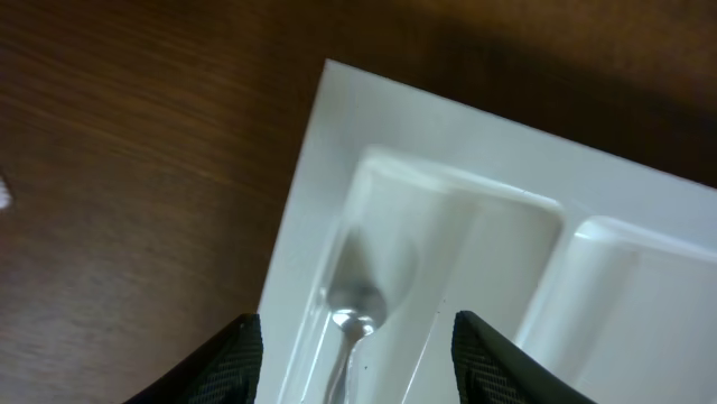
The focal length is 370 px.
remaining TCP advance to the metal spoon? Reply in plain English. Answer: About 2.6 in, forward only.
